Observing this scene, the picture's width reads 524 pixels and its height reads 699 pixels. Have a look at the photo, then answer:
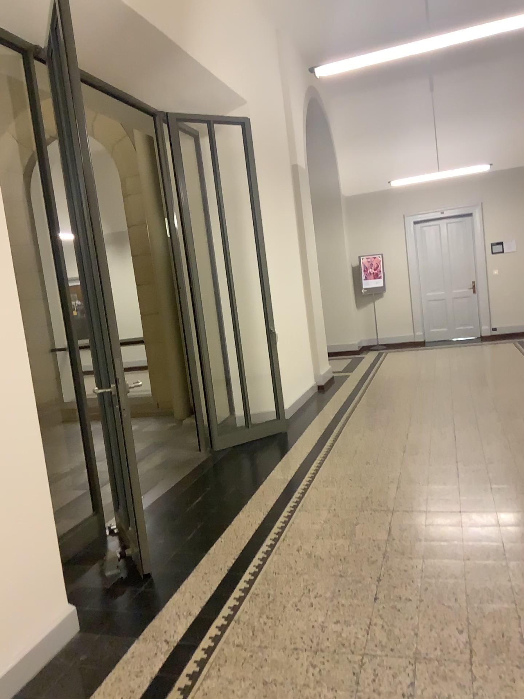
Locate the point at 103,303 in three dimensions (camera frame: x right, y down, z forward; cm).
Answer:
(-82, -20, 301)

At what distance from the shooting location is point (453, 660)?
2205 mm

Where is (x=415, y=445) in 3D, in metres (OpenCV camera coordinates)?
(1.28, 0.86, 4.83)

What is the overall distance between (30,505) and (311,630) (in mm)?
1317

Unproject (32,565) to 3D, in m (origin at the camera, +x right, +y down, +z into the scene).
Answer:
(-0.98, 0.96, 2.50)

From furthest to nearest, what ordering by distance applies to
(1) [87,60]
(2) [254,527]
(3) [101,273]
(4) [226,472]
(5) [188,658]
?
(4) [226,472] > (1) [87,60] > (2) [254,527] > (3) [101,273] > (5) [188,658]

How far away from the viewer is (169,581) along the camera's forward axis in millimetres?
3047

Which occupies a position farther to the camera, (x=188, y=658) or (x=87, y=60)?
(x=87, y=60)

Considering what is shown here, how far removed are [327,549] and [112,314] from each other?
1.74 meters

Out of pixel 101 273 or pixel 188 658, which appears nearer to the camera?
pixel 188 658

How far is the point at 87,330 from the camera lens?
3.06 m

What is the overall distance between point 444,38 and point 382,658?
3577 millimetres

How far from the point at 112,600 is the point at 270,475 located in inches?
71.3

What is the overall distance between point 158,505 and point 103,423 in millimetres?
841

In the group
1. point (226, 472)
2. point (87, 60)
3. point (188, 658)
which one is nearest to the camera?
point (188, 658)

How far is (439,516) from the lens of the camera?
3.45 m

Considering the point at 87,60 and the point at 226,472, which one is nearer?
the point at 87,60

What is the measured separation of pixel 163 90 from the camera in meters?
4.73

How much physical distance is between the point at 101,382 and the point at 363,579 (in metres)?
1.72

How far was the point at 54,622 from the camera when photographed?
8.50ft

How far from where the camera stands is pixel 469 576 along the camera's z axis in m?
2.77

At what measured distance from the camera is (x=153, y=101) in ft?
15.6

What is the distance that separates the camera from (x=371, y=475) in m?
4.27
